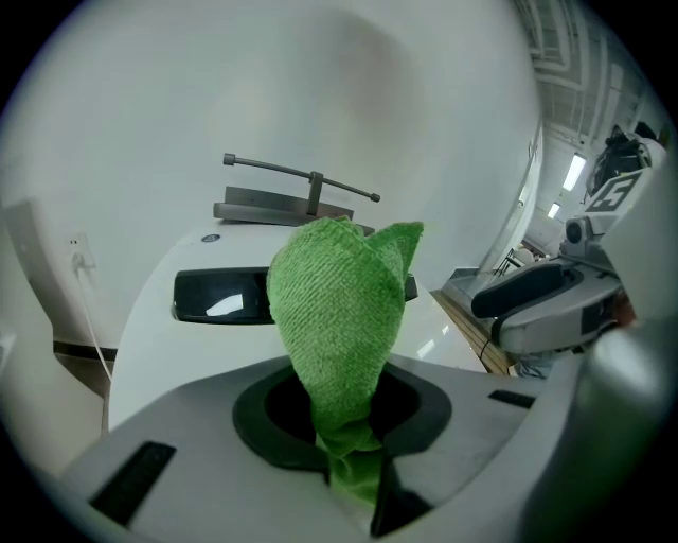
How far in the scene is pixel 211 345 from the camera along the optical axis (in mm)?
92

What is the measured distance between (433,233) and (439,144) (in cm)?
35.7

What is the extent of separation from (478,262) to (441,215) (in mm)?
1140

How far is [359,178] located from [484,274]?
2152 millimetres

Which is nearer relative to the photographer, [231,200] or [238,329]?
[238,329]

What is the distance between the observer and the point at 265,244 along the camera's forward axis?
177mm

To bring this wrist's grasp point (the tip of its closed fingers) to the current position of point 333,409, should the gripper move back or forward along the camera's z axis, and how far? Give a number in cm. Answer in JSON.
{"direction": "back", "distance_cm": 5.4}

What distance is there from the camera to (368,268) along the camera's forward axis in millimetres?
53

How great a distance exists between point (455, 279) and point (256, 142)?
137.1 centimetres

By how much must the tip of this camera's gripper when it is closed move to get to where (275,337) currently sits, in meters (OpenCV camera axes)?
(-0.059, 0.000, 0.008)

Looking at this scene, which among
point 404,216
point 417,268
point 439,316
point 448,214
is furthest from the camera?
point 417,268

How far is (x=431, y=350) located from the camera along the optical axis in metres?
0.17

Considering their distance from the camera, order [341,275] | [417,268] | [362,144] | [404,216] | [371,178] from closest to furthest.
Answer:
[341,275], [362,144], [371,178], [404,216], [417,268]

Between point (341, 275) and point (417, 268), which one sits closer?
point (341, 275)

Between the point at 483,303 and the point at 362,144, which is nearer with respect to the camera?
the point at 483,303

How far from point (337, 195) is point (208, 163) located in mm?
270

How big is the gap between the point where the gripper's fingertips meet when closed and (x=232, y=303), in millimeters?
98

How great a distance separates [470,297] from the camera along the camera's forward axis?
891 mm

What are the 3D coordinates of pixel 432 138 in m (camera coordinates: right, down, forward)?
(0.280, -0.400, 0.357)

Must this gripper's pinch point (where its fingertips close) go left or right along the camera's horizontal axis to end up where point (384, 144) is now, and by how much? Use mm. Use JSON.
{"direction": "right", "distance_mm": 102}

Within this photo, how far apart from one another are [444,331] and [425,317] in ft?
0.13

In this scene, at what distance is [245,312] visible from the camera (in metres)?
0.12

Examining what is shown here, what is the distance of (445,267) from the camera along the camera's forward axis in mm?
883

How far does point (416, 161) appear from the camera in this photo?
1.268 feet

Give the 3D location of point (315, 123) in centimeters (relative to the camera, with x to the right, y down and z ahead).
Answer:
(-4.6, -28.5, 24.1)

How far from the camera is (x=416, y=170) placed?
0.41m

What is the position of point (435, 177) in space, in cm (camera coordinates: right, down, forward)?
(33.0, -32.1, 45.2)
